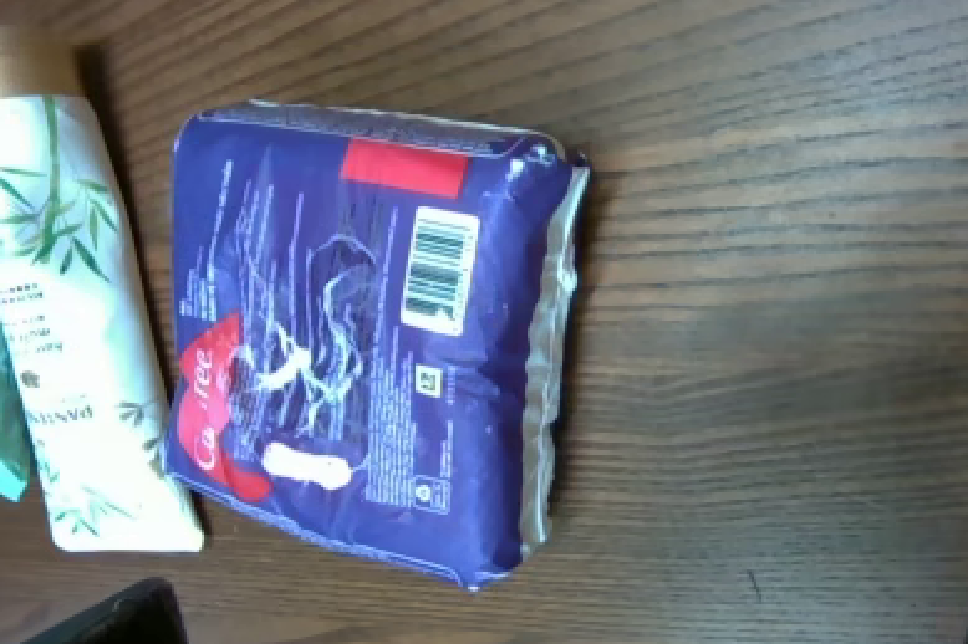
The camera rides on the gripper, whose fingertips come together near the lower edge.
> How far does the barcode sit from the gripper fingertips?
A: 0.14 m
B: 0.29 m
A
